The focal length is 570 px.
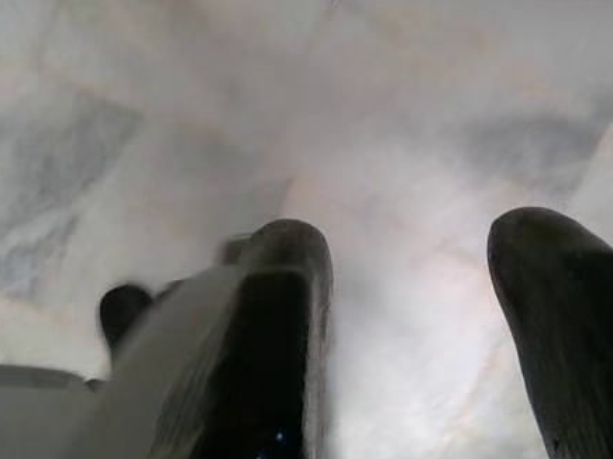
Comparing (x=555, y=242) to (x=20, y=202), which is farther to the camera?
(x=20, y=202)

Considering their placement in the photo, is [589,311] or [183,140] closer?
[589,311]

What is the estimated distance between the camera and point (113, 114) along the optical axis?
2.111 feet

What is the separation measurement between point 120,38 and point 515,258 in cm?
63.9

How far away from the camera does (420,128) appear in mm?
612

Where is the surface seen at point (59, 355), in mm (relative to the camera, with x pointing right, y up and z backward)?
(-275, -141, -662)

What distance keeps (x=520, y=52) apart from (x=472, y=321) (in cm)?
29.9

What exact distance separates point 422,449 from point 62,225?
471 mm

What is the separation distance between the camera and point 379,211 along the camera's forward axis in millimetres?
620

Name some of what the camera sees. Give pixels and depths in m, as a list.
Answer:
- pale marble floor [313,42]: 0.617 m

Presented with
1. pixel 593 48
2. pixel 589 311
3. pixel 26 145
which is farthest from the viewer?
pixel 26 145

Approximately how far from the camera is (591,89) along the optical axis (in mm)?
598

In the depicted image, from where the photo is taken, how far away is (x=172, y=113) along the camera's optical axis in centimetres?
63.6

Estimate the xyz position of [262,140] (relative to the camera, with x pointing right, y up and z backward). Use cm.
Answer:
(-4.7, 9.9, -62.7)

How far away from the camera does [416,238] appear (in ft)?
2.030

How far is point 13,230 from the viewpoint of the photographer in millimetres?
662

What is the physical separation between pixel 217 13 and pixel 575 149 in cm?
42.0

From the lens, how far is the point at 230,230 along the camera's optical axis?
2.086 feet
